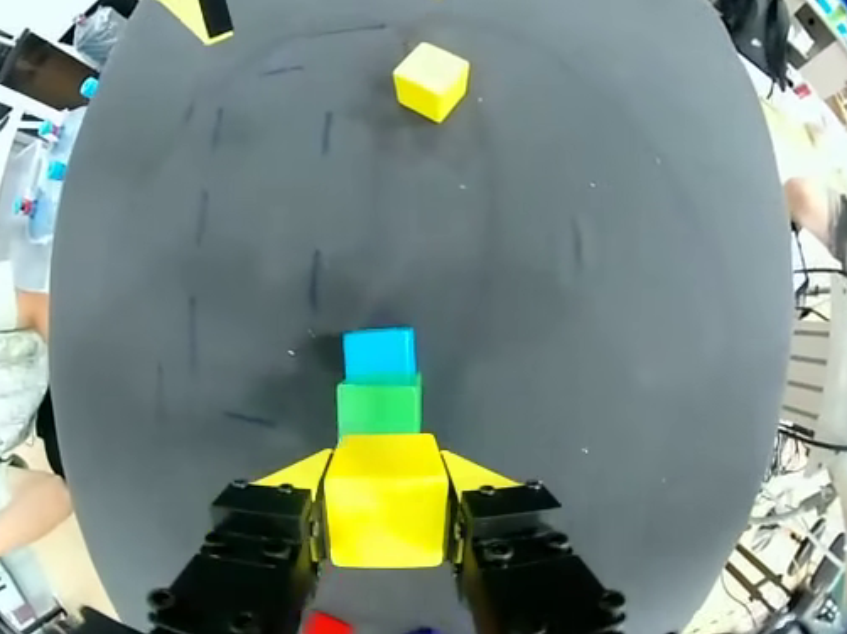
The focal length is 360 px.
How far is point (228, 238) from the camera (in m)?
0.201
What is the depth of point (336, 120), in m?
0.190
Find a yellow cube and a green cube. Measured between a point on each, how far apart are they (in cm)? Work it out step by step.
Yellow cube: at (431, 76), depth ≈ 15.2 cm
Green cube: at (366, 407), depth ≈ 13.0 cm
Offset across the image ≈ 16.2 cm
Depth offset = 15.2 - 13.0 = 2.2 cm
Total distance = sqrt(offset across the image^2 + depth offset^2) = sqrt(16.2^2 + 2.2^2) = 16.3 cm
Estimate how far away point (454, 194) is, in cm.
18.2
